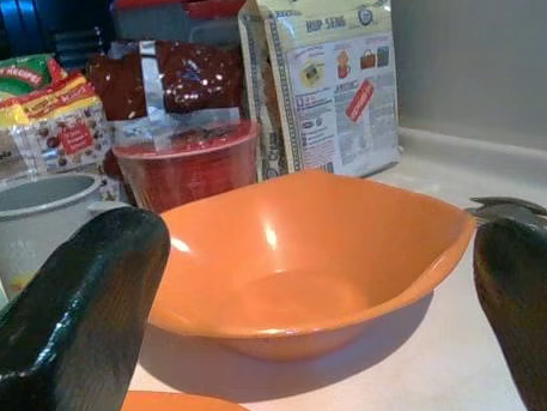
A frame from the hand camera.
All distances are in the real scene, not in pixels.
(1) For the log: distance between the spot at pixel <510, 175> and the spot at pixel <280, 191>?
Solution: Roughly 9.1 inches
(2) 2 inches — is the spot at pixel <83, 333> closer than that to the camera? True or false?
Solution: False
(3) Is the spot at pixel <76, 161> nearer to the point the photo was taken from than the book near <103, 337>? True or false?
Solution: There isn't a book in this view.
